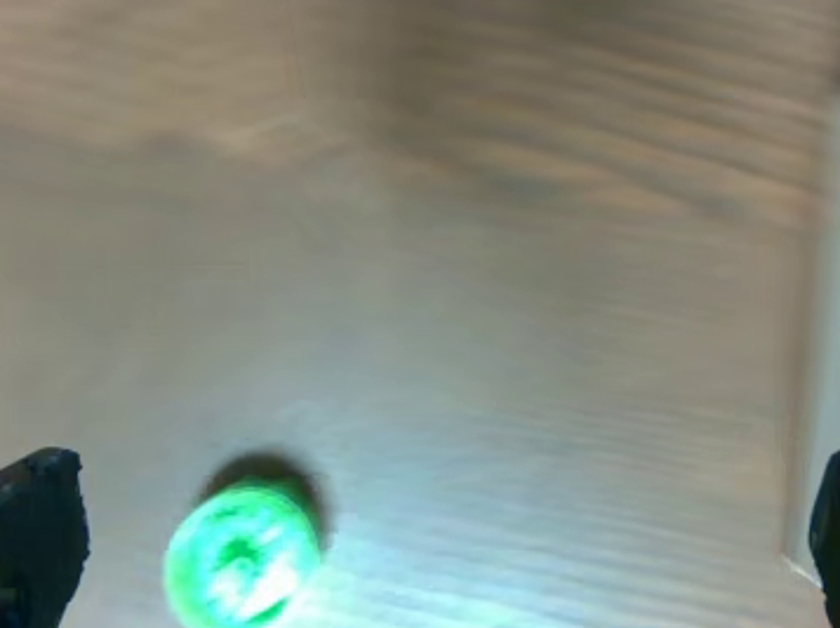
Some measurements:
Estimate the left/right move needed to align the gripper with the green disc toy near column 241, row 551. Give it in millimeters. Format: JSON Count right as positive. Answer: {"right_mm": -70}
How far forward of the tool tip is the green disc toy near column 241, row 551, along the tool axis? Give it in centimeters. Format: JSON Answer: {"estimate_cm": 12.3}
